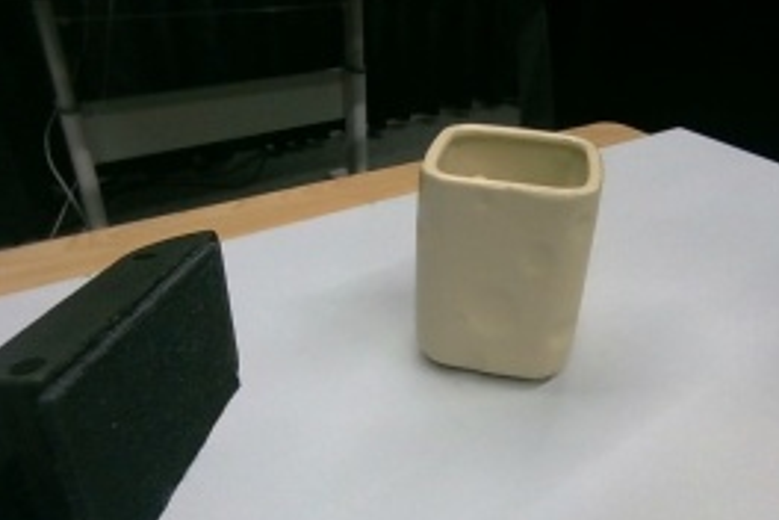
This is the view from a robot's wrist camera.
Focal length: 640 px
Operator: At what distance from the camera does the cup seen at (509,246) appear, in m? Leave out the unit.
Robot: 0.287
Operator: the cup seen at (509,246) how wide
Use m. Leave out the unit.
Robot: 0.080
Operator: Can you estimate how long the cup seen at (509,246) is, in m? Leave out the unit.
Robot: 0.128
